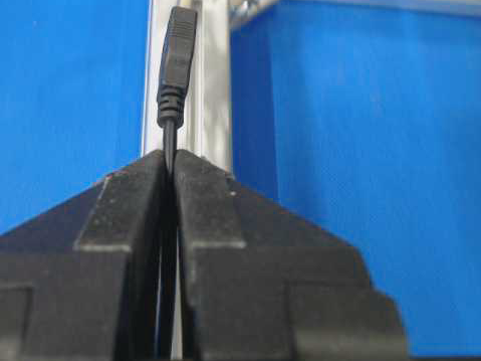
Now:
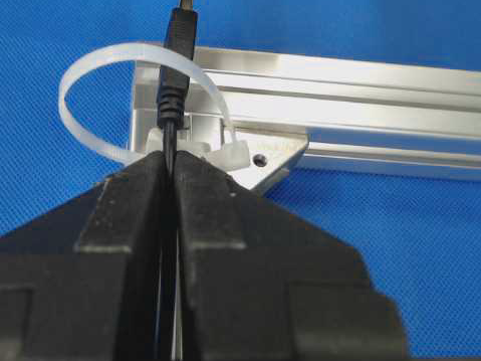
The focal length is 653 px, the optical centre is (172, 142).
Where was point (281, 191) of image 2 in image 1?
[273, 15]
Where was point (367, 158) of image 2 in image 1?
out of view
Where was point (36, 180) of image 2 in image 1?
[78, 0]
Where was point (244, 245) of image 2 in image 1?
on the gripper
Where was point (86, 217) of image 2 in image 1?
on the gripper
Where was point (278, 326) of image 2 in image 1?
on the gripper
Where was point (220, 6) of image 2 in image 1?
out of view
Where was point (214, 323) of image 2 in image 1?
on the gripper
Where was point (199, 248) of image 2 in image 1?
on the gripper
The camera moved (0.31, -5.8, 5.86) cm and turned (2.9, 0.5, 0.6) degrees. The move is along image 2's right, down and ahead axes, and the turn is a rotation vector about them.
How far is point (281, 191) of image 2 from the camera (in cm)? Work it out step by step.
Match in image 1: (273, 15)
Lens distortion: small
Without the rotation = (273, 15) rotated by (-2.9, -0.5, -0.6) degrees = (265, 48)
Shift in y = 48 - 191 = -143 px
Pixels from centre = 48 - 142 = -94 px
Depth = (focal length · move down - pixels from centre · move ahead) / shift = (653 · (-5.8) - (-94) · 5.86) / (-143) = (-3787.4 - (-550.84)) / (-143) = -3236.56 / (-143) = 22.6 cm
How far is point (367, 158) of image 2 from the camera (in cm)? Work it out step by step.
Match in image 1: out of view, so can't triangulate
Depth by eye ≈ 22.6 cm
